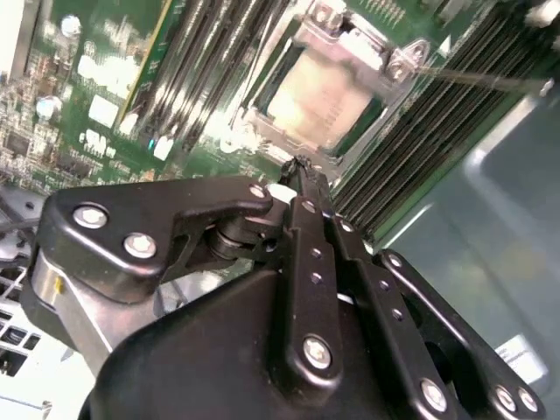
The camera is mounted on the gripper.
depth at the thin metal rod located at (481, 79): 179 mm
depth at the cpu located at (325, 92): 176 mm
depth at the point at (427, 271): 190 mm
